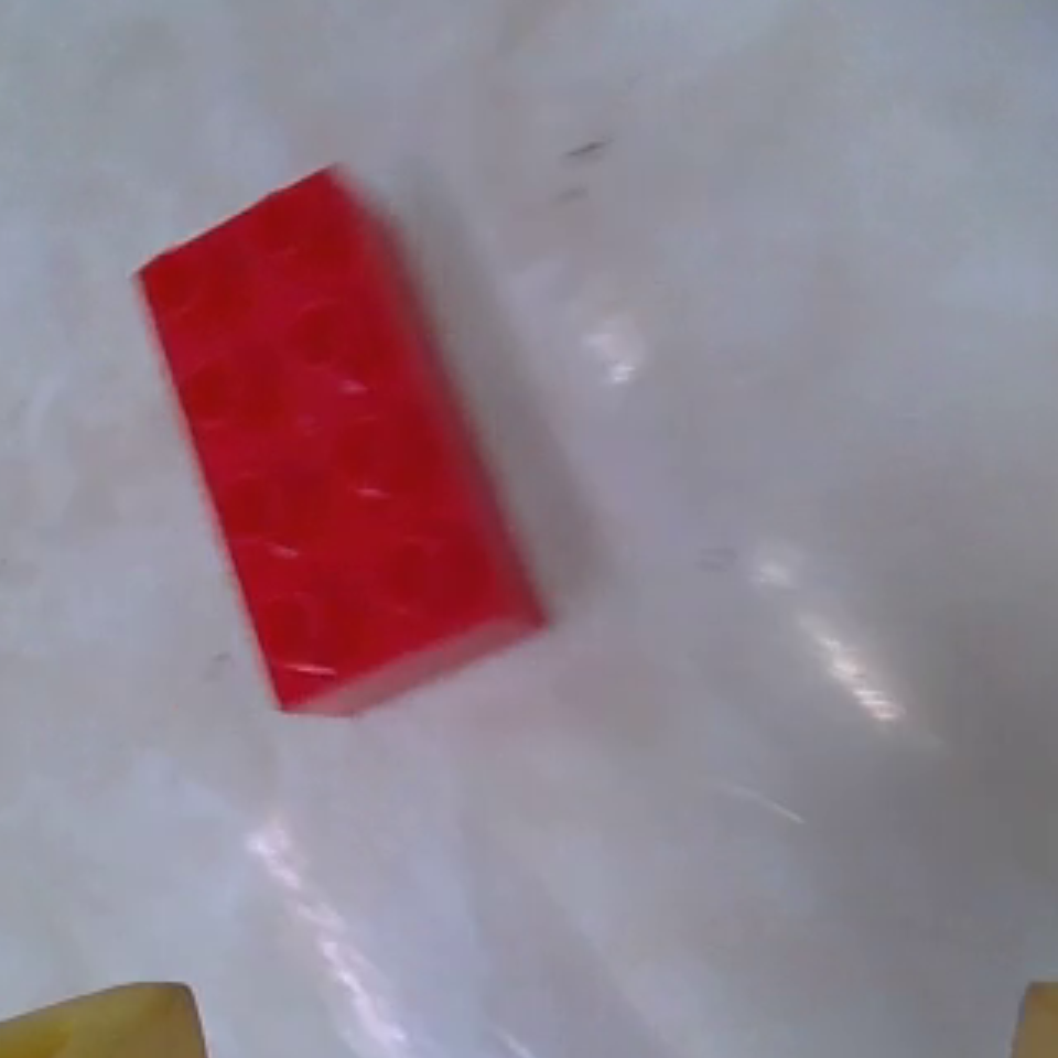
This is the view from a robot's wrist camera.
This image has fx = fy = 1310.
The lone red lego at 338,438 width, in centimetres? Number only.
3.4

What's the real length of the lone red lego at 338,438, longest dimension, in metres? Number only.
0.064

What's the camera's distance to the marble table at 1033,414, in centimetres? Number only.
15.7

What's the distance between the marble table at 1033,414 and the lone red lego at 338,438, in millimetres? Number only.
84

